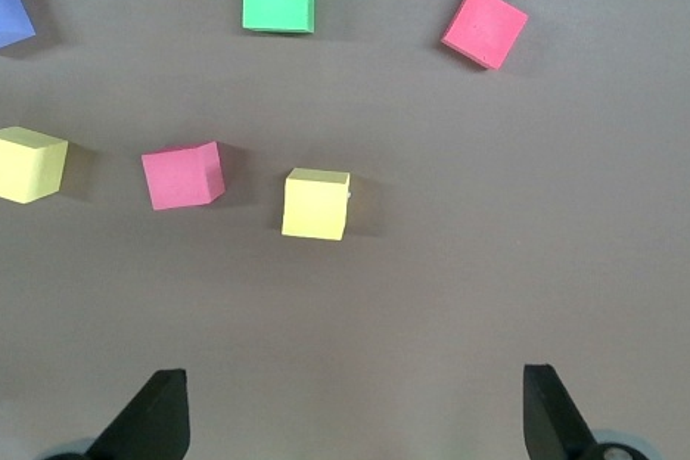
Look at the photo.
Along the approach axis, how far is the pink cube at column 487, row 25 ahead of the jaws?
16.1 inches.

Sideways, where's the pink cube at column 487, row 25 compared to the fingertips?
Right 4.1 inches.

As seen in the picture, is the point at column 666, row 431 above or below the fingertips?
Below.

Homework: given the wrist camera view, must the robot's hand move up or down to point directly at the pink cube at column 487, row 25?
Up.

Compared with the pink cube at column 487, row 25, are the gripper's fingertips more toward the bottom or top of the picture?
Bottom.

